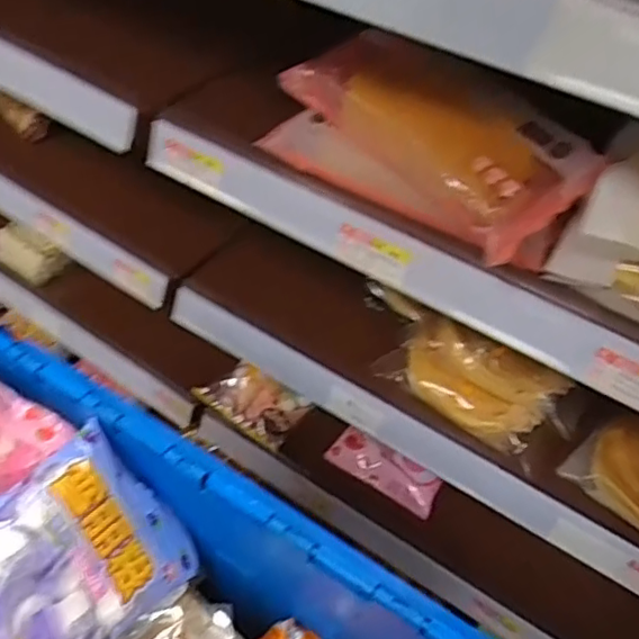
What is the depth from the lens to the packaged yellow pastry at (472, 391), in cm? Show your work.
Edges: (392, 351), (565, 438)
Real span across the view ≈ 18.6 cm
Span in the image = √((565 - 392)² + (438 - 351)²) = 194 px
Focal length ≈ 660 px
Distance = focal length · real span / span in the image = 660 · 18.6 / 194 = 63.3 cm
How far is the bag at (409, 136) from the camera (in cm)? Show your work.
Edges: (280, 72), (565, 212)
Real span across the view ≈ 23.5 cm
Span in the image = √((565 - 280)² + (212 - 72)²) = 318 px
Distance = focal length · real span / span in the image = 660 · 23.5 / 318 = 48.8 cm
